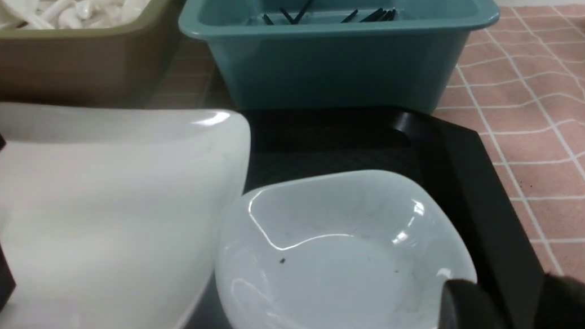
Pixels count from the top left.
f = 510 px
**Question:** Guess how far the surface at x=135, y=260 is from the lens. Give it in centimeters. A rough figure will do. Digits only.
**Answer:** 31

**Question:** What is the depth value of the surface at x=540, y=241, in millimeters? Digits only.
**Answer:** 302

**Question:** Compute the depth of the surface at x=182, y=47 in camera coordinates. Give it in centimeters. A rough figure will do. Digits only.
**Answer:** 56

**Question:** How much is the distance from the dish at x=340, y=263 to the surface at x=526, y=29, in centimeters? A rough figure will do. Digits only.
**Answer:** 39

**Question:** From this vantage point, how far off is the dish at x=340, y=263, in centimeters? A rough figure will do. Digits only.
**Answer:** 30

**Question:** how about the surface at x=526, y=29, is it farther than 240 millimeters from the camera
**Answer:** yes

